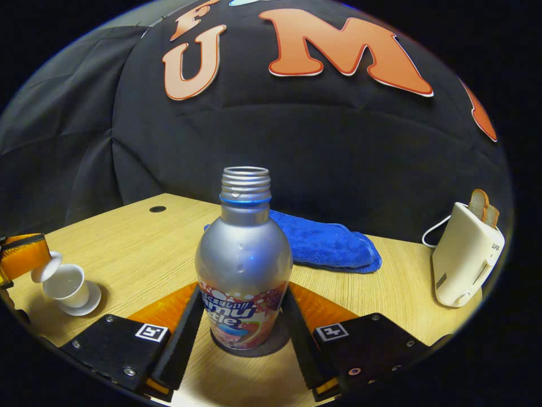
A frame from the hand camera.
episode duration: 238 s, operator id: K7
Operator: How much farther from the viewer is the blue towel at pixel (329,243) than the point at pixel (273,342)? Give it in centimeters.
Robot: 16.6
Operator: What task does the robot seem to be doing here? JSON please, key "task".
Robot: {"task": "grasping the silver bottle"}
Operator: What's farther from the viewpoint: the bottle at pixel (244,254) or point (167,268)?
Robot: point (167,268)
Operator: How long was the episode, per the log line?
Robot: 238 s
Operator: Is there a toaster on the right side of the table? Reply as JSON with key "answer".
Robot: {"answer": "yes"}
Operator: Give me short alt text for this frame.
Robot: Gripper around a silver bottle on a table
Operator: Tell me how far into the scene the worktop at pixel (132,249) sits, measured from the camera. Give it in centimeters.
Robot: 26.5
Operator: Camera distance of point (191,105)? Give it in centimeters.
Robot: 37.4
